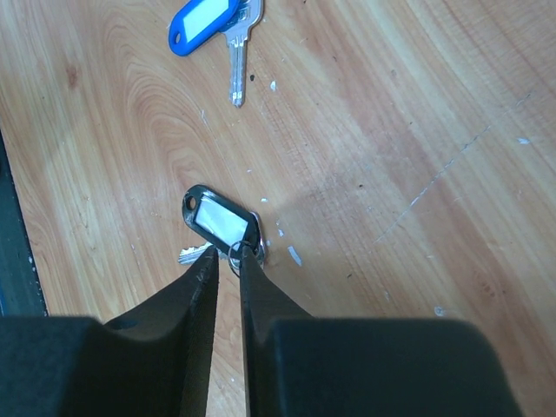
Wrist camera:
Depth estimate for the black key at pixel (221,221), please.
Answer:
0.166 m.
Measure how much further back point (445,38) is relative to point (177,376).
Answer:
0.059 m.
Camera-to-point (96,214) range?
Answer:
0.224 m.
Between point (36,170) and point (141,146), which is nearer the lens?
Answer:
Point (141,146).
